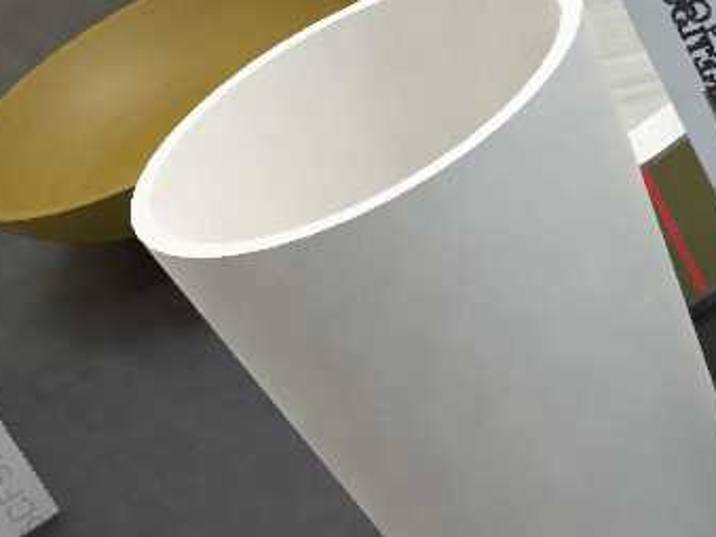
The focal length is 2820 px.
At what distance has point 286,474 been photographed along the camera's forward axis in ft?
1.60

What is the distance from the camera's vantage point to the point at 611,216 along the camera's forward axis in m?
0.38

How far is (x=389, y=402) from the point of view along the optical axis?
37.9cm

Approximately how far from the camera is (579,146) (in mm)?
373

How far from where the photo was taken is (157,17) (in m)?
0.65

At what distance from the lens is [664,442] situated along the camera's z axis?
0.39 m

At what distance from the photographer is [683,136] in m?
0.45
